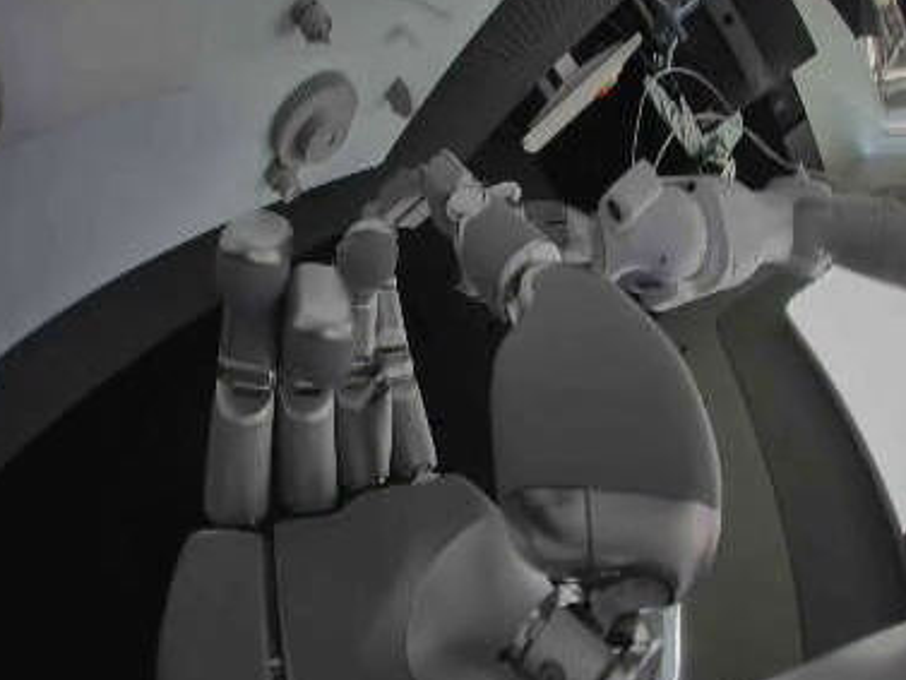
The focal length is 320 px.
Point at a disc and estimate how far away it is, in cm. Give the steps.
Pixel: (313, 114)
Opposite edges: (292, 164), (336, 76)
Span in pixels = √((336 − 292)² + (164 − 76)²) = 98 px
Real span ≈ 5.3 cm
Depth = focal length × real span ÷ span in pixels = 320 × 5.3 ÷ 98 = 17.3 cm
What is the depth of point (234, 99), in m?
0.129
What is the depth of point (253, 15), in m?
0.102
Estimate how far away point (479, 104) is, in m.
0.462
